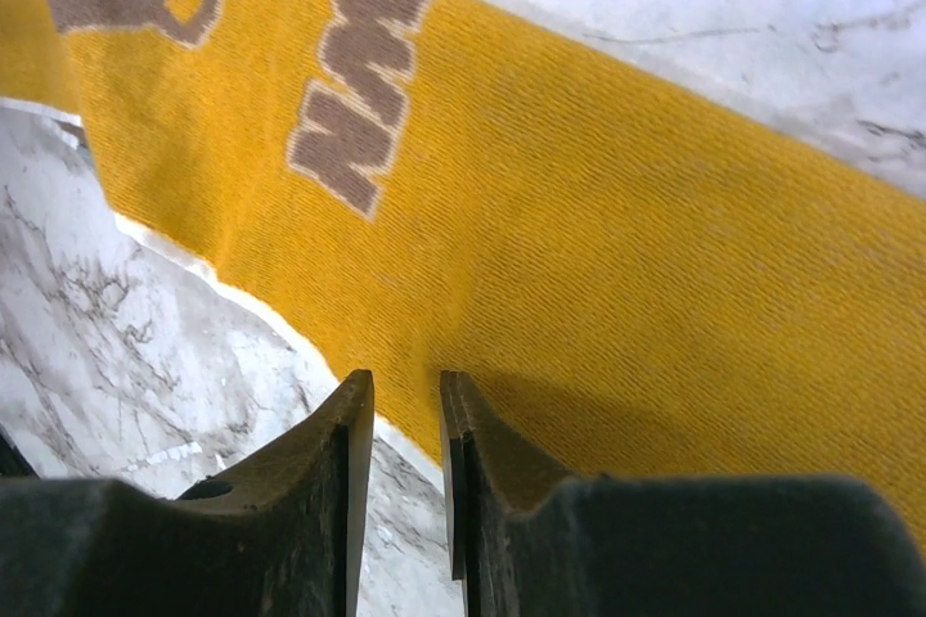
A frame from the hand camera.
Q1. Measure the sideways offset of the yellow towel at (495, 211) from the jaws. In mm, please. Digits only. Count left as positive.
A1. -23

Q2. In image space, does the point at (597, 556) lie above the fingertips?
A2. no

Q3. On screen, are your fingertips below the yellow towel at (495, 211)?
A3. yes

